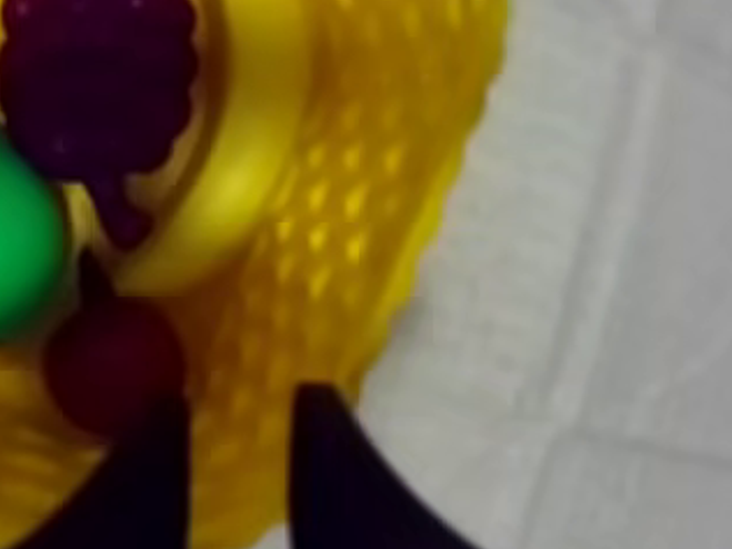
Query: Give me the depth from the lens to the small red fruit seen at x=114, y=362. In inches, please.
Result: 10.3 inches
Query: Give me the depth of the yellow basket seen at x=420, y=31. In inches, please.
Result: 9.9 inches
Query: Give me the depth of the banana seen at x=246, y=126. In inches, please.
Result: 11.1 inches
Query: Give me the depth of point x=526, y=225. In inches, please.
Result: 13.5 inches
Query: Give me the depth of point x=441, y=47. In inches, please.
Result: 9.6 inches
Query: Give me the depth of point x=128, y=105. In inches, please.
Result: 9.7 inches
